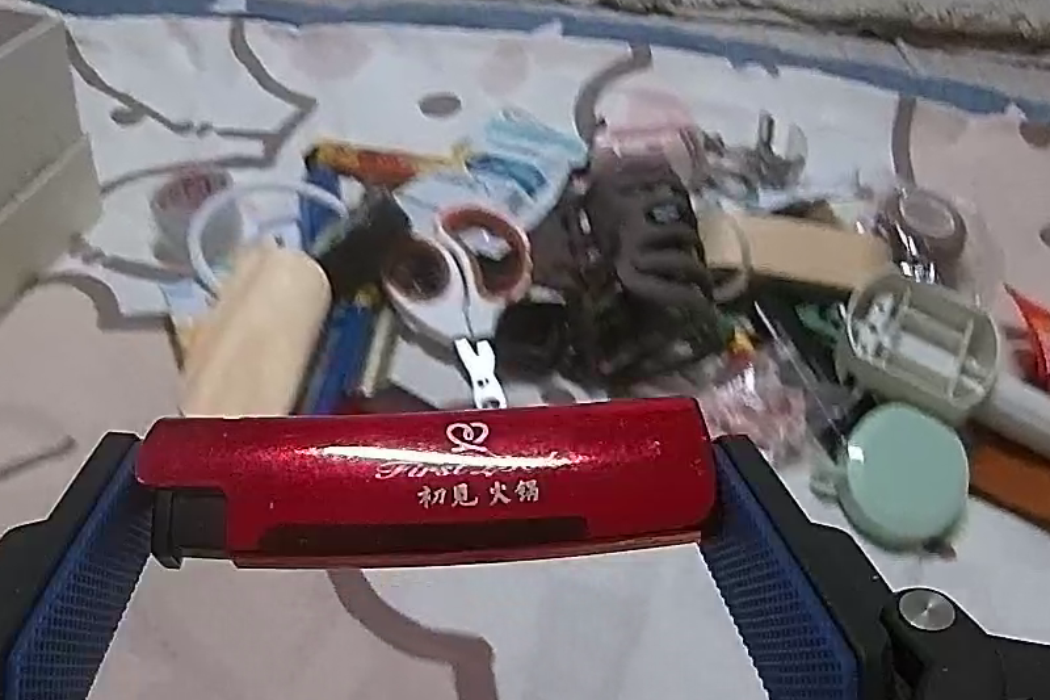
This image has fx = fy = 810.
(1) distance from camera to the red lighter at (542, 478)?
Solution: About 0.101 metres.
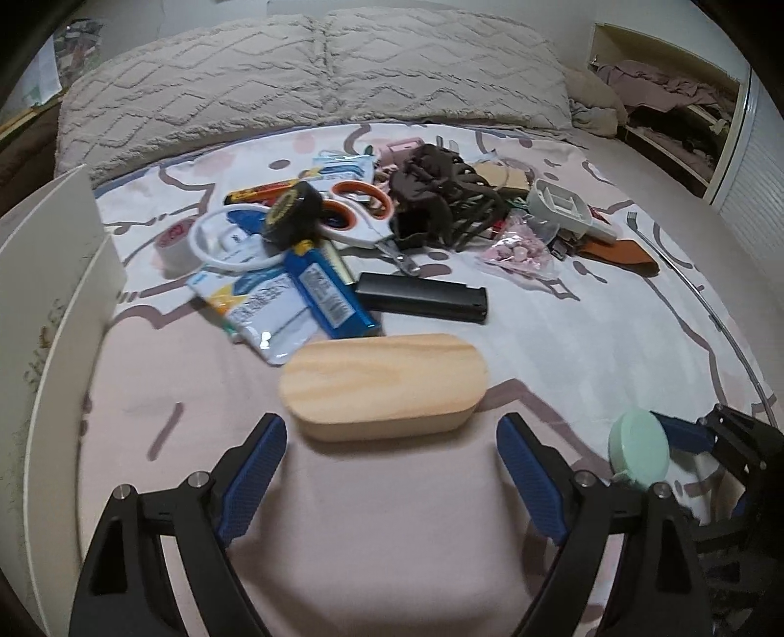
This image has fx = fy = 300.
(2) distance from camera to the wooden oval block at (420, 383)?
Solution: About 0.116 metres.
